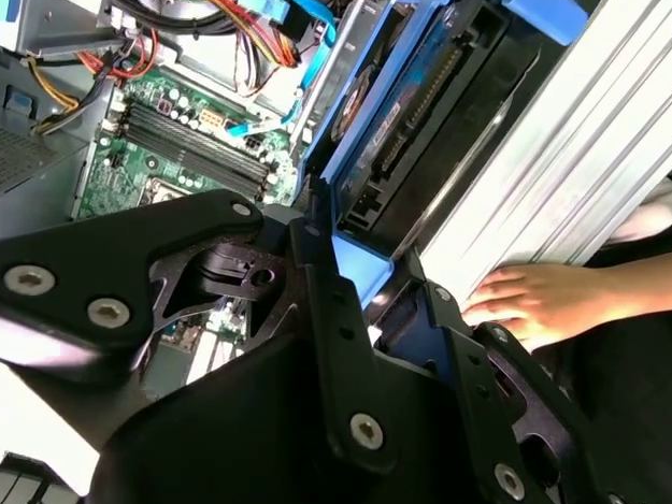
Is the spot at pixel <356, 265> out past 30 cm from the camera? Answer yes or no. No.
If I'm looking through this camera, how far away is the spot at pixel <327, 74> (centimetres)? 24.5 cm.
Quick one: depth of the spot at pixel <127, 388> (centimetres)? 6.7 cm.
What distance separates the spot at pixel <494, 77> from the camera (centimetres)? 11.5 cm.
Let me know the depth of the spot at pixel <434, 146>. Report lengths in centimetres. 12.5 cm.
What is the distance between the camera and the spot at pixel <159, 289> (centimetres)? 8.9 cm.
